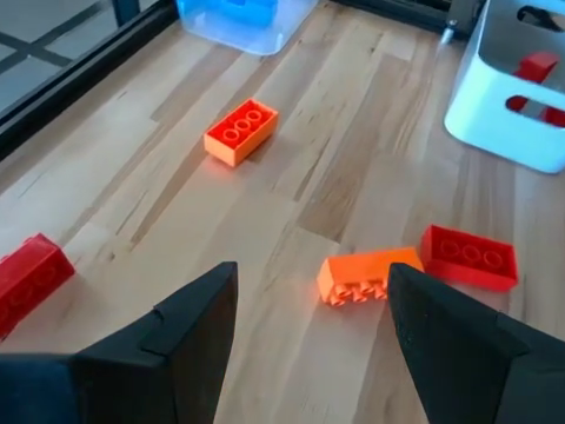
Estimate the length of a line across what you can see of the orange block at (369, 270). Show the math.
Physical size: about 2.9 cm
Opposite edges: (367, 253), (373, 295)
Size in pixels = sqrt((373 - 367)^2 + (295 - 253)^2) = 42 px
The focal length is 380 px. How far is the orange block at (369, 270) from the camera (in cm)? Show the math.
Depth = focal length * physical size / size in pixels = 380 * 2.9 / 42 = 26.2 cm
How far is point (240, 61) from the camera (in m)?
0.418
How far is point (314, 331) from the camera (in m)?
0.250
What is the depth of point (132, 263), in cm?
26.3
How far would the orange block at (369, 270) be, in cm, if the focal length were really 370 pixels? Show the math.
Depth = focal length * physical size / size in pixels = 370 * 2.9 / 42 = 25.5 cm
